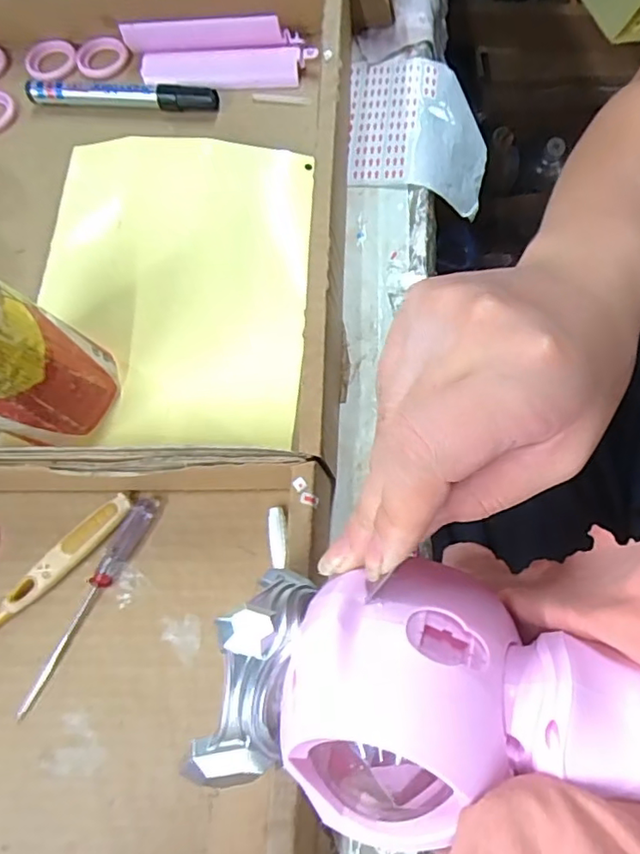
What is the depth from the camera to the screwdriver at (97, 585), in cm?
30.0
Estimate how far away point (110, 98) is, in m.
0.392
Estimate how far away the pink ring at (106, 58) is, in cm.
42.1
